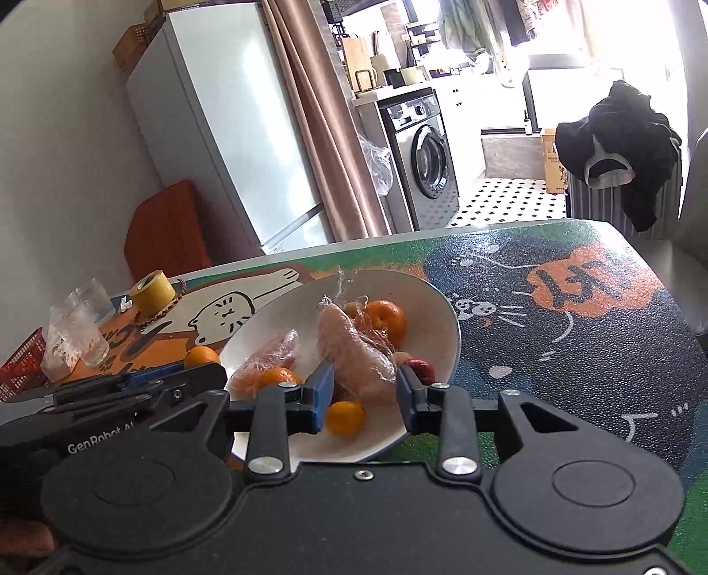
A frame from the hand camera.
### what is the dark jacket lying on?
it's draped over a grey ribbed suitcase.

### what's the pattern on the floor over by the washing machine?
it's white with small black dots or diamonds all over it.

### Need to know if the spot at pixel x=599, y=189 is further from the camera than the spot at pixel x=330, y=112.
no

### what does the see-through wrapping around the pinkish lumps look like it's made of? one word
plastic

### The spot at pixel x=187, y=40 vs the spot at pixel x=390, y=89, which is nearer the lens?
the spot at pixel x=187, y=40

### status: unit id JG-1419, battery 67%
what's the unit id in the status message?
it's JG-1419

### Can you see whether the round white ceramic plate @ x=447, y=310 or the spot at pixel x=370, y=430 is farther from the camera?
the round white ceramic plate @ x=447, y=310

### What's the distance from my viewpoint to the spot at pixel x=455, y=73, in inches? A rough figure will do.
roughly 81 inches

